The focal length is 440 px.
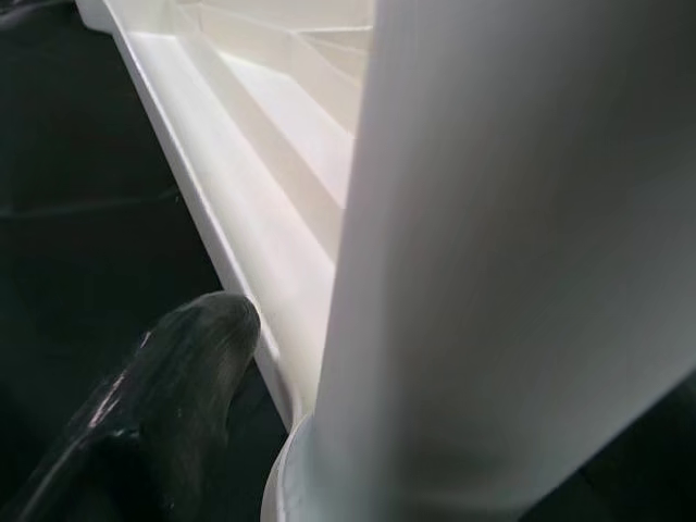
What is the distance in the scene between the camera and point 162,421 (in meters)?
0.064

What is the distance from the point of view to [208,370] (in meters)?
0.073

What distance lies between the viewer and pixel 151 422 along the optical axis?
6.2 centimetres

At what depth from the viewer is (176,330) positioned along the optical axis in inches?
2.87

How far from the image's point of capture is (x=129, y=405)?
0.061 meters

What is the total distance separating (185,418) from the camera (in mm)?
69

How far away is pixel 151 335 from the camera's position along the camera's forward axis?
0.076m

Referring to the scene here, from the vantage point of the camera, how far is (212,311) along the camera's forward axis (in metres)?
0.084

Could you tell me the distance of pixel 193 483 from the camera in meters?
0.068
